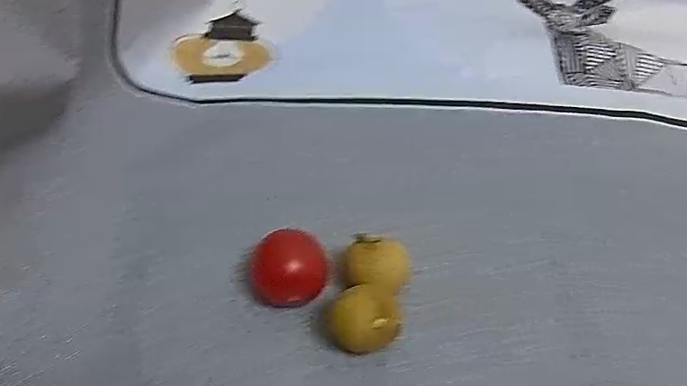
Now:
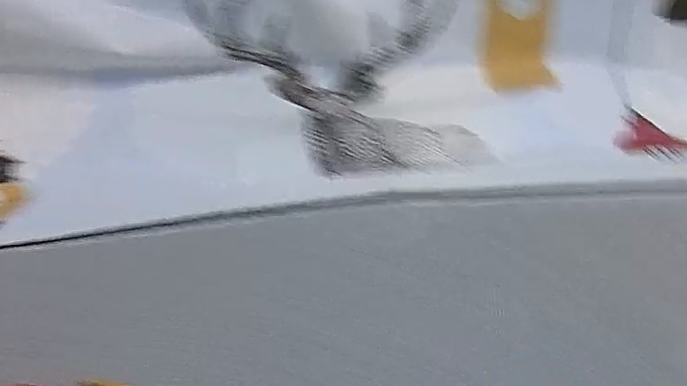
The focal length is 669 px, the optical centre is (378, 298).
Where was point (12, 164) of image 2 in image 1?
[249, 24]
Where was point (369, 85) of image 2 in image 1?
[608, 9]
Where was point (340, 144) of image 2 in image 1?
[580, 58]
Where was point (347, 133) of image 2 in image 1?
[587, 49]
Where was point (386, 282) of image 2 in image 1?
[626, 194]
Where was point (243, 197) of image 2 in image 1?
[491, 90]
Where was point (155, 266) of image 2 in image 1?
[409, 140]
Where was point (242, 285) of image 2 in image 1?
[495, 172]
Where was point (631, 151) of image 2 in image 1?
out of view
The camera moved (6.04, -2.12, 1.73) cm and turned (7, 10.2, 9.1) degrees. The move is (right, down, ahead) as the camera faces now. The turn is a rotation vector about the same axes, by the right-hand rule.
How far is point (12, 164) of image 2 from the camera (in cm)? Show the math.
Match in image 1: (249, 24)
Lens distortion: too large to triangulate
Estimated depth ~ 38.2 cm
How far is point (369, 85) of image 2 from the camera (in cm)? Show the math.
Match in image 1: (608, 9)
Lens distortion: too large to triangulate
Estimated depth ~ 47.5 cm
